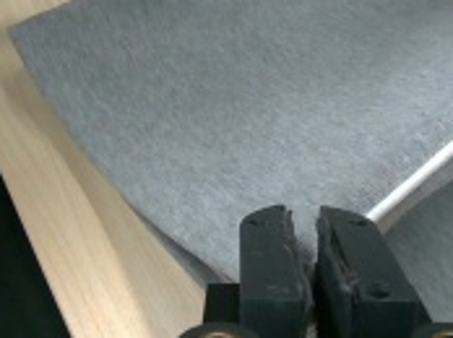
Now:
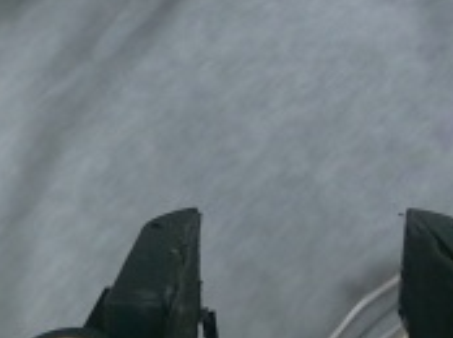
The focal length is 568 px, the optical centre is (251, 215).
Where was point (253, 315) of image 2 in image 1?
out of view
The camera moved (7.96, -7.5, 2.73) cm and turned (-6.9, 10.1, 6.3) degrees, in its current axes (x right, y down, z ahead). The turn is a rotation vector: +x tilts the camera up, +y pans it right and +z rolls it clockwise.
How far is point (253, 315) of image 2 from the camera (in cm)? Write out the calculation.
In image 1: out of view, so can't triangulate
Estimated depth ≈ 18.3 cm
